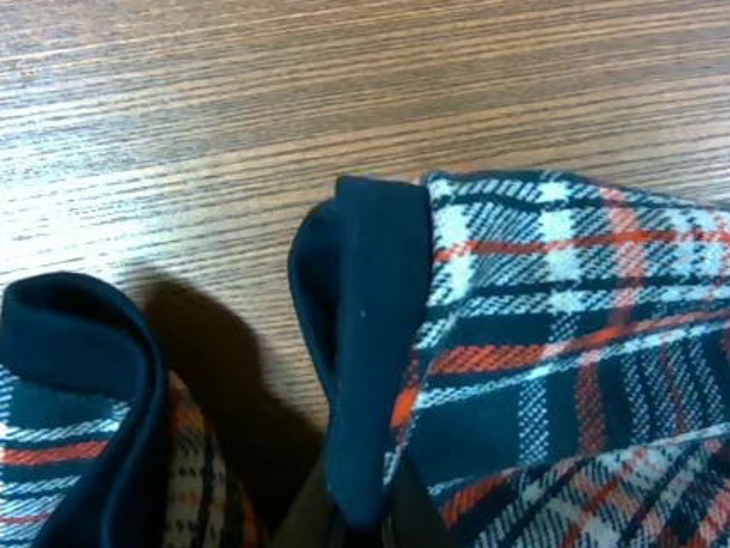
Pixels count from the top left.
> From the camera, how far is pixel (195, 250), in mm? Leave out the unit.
153
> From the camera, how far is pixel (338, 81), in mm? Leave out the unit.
154
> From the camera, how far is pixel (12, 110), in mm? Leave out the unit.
148
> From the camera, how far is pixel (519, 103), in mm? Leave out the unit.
158
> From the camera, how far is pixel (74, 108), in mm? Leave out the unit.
149
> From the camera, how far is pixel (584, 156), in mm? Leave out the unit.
160
